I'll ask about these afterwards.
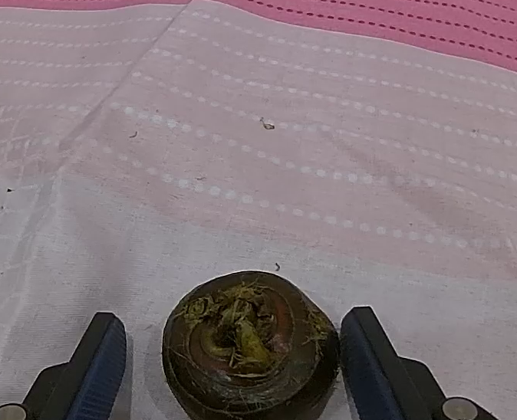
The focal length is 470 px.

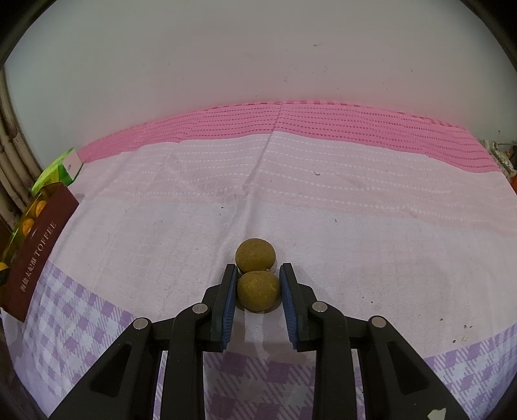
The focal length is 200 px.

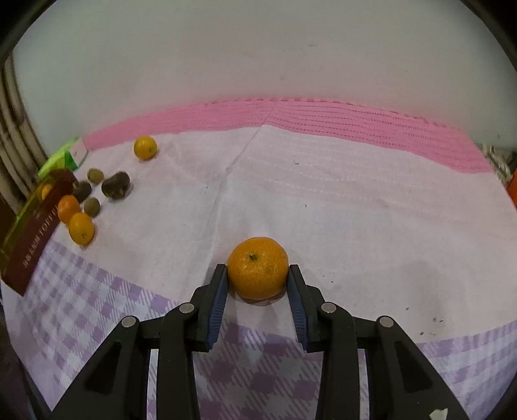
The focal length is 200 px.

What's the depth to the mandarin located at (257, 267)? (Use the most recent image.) 0.105 metres
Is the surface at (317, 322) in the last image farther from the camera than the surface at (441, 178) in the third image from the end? nope
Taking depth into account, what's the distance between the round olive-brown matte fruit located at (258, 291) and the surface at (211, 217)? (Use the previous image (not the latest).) 0.088 metres
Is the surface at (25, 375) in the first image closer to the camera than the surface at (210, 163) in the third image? yep
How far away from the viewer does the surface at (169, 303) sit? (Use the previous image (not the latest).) 0.120 metres
